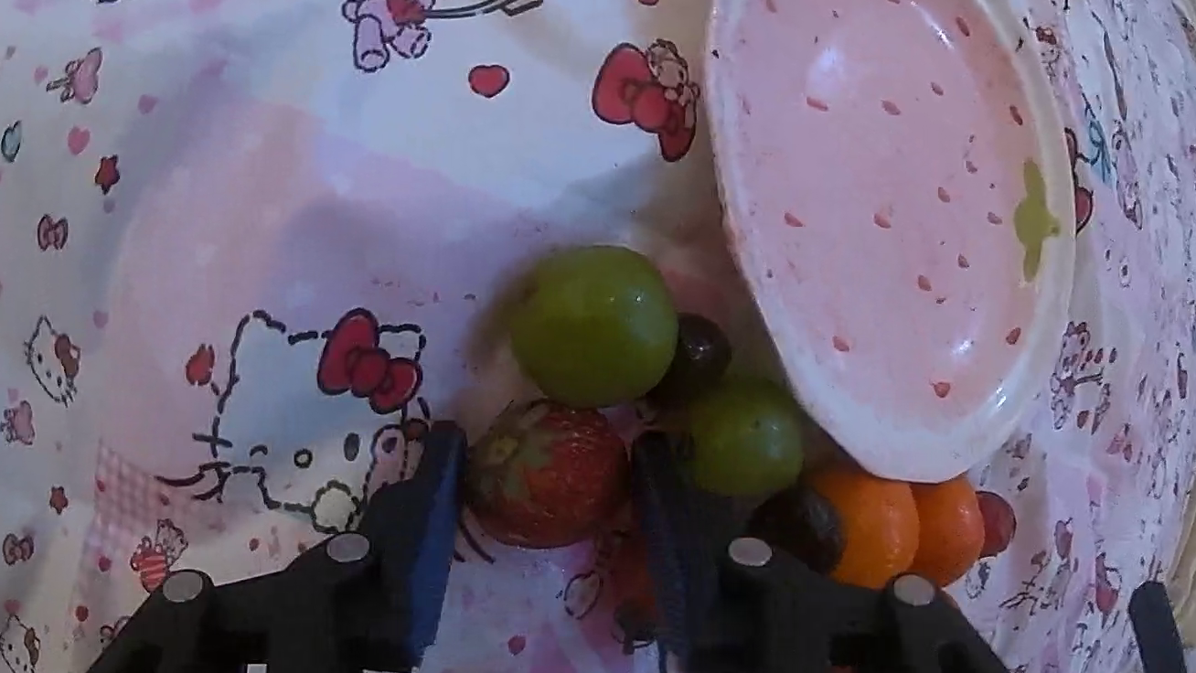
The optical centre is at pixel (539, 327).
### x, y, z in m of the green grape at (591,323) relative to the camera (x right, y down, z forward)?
(0.008, 0.004, 0.103)

